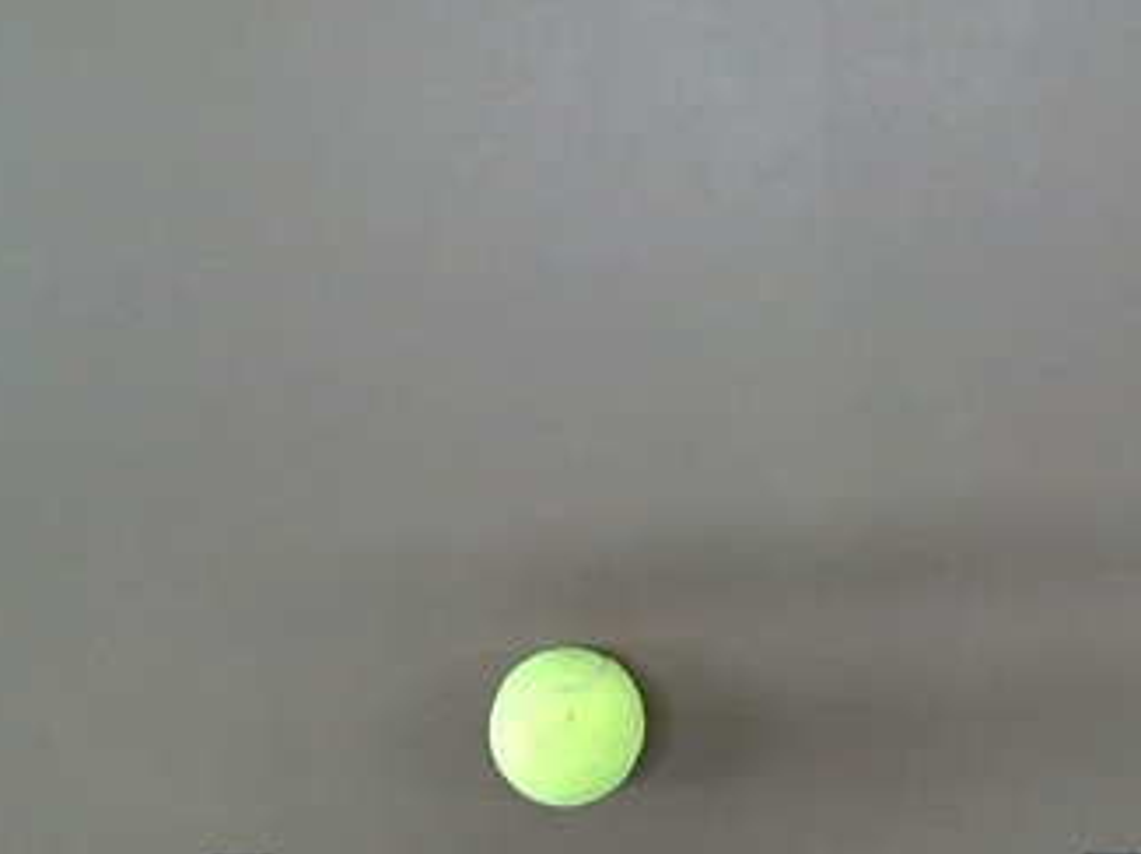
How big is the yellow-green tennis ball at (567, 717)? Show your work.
Actual span ≈ 6.5 cm
Endpoints: (567, 649), (567, 806)
Span in the image = 806 - 649 = 157 px
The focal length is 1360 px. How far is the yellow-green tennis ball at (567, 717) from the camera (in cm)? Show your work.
Distance from the camera = focal length * actual span / span in the image = 1360 * 6.5 / 157 = 56.3 cm
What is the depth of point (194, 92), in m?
0.60
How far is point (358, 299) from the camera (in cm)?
60.5
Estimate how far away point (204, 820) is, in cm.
62.7
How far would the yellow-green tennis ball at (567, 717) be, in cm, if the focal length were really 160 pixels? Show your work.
Distance from the camera = focal length * actual span / span in the image = 160 * 6.5 / 157 = 6.6 cm
